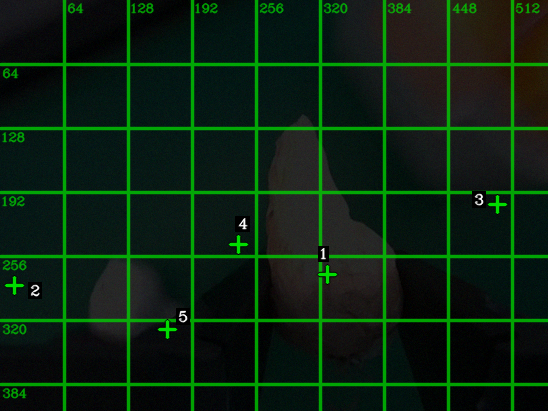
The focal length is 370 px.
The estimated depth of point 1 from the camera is 86 mm.
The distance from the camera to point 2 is 188 mm.
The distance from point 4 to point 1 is 109 mm.
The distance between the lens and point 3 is 195 mm.
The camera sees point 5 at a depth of 65 mm.
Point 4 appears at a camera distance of 191 mm.
